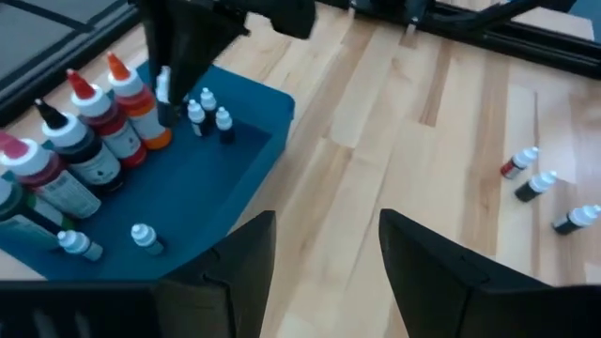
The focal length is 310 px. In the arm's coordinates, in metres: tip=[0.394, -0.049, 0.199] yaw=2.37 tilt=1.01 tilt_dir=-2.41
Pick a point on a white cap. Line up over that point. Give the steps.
White cap: pixel (541, 182)
Going straight down, the gripper lands at: (293, 330)
Gap right in the image ≈ 0.261 m
Gap up in the image ≈ 0.136 m
Image right, in the arm's axes = (cos(yaw), sin(yaw)) = (cos(2.37), sin(2.37)) = (-0.717, 0.697)
Image up, in the arm's axes = (-sin(yaw), cos(yaw)) = (-0.697, -0.717)
Move = gap right * image right + gap up * image up = 0.261 * (-0.717, 0.697) + 0.136 * (-0.697, -0.717) = (-0.282, 0.084) m
Goal = tip + move = (0.394, -0.049) + (-0.282, 0.084) = (0.112, 0.035) m
Length of the move = sqrt((-0.282)^2 + 0.084^2) = 0.294 m
Already lined up (within 0.02 m)? 0.294 >= 0.02, so no
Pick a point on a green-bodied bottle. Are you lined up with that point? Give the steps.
Green-bodied bottle: pixel (32, 221)
Going straight down, the gripper lands at: (293, 330)
Gap right in the image ≈ -0.221 m
Gap up in the image ≈ 0.068 m
Image right, in the arm's axes = (cos(yaw), sin(yaw)) = (cos(2.37), sin(2.37)) = (-0.717, 0.697)
Image up, in the arm's axes = (-sin(yaw), cos(yaw)) = (-0.697, -0.717)
Move = gap right * image right + gap up * image up = -0.221 * (-0.717, 0.697) + 0.068 * (-0.697, -0.717) = (0.111, -0.203) m
Goal = tip + move = (0.394, -0.049) + (0.111, -0.203) = (0.505, -0.252) m
Length of the move = sqrt(0.111^2 + (-0.203)^2) = 0.231 m
Lined up (within 0.02 m)? 0.231 >= 0.02, so no
